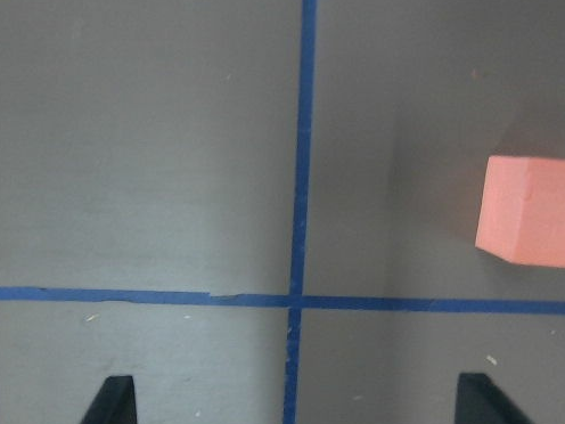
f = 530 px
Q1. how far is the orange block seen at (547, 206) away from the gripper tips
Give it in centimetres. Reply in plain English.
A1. The gap from the gripper tips to the orange block seen at (547, 206) is around 23.7 centimetres.

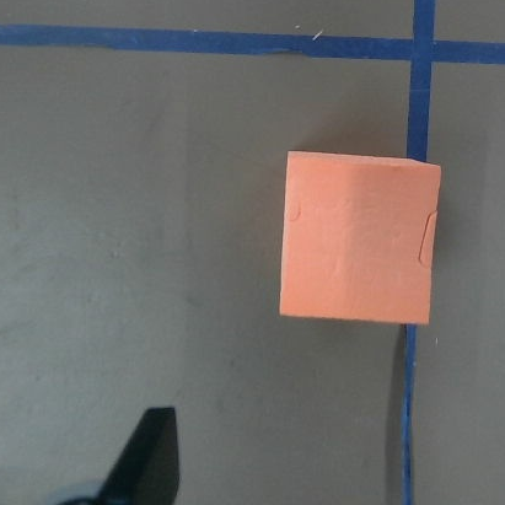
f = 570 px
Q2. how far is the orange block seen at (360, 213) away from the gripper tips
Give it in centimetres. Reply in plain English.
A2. The gap from the gripper tips to the orange block seen at (360, 213) is around 8.2 centimetres.

